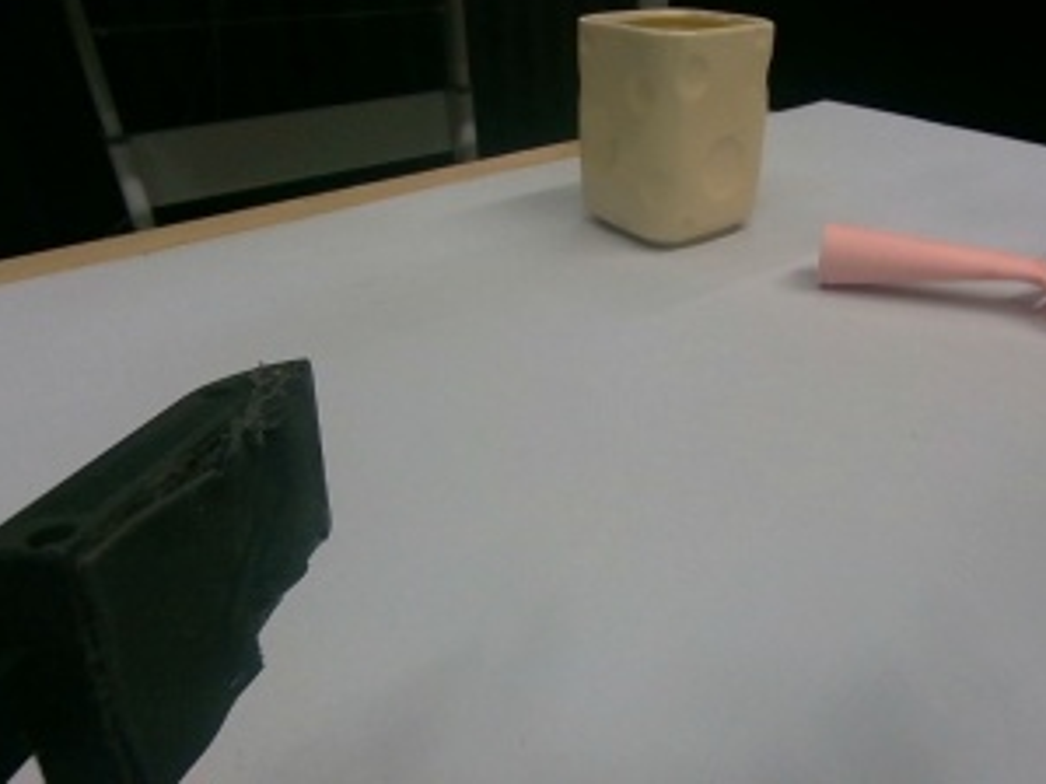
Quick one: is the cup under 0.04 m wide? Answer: no
